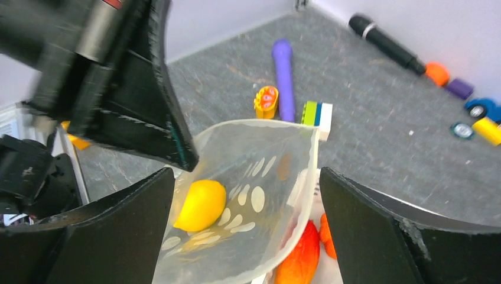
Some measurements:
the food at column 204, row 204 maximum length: 0.077 meters
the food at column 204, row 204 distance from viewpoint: 0.356 meters
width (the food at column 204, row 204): 0.054 meters
